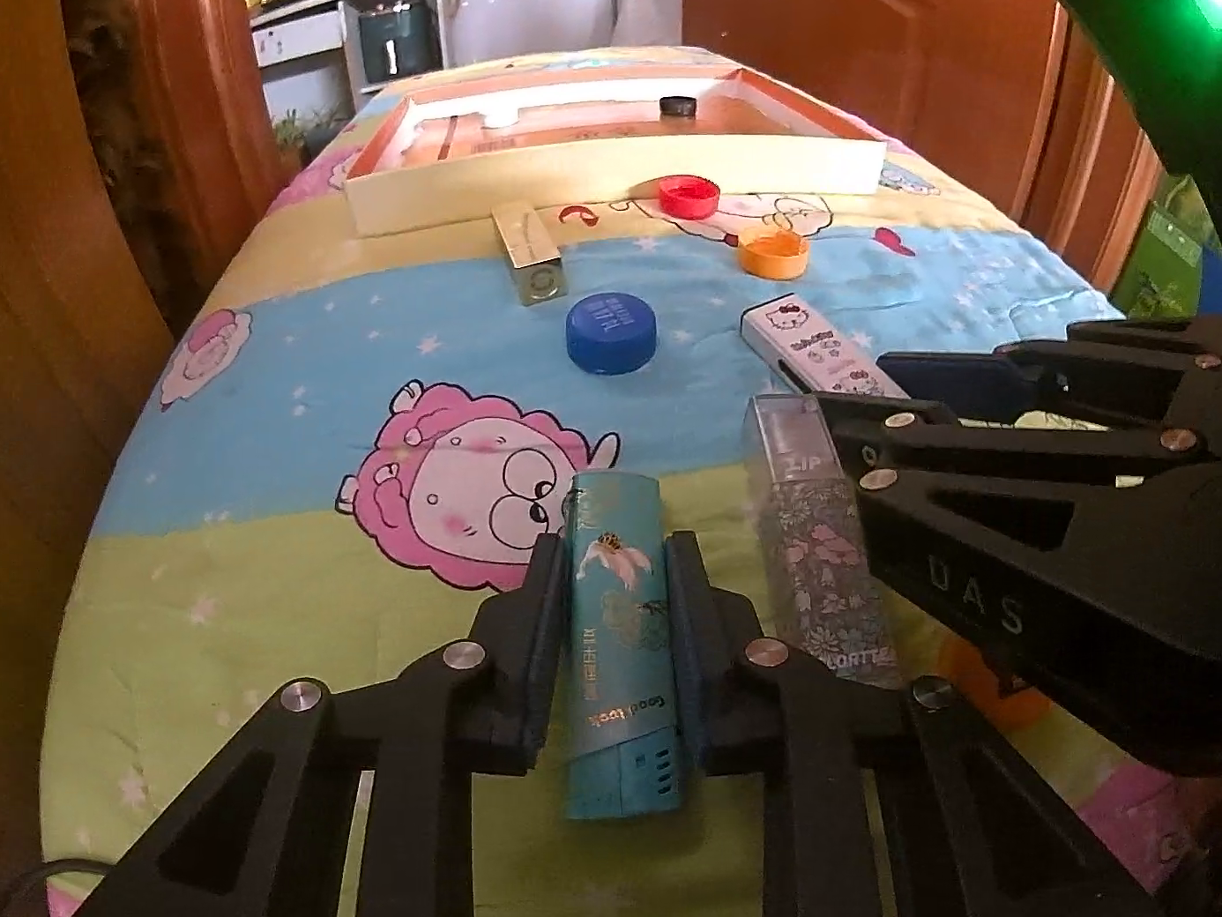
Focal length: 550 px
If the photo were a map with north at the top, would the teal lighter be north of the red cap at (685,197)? no
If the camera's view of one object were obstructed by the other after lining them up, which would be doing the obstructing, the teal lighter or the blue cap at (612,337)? the teal lighter
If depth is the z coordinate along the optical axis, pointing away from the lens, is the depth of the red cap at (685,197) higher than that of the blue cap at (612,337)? yes
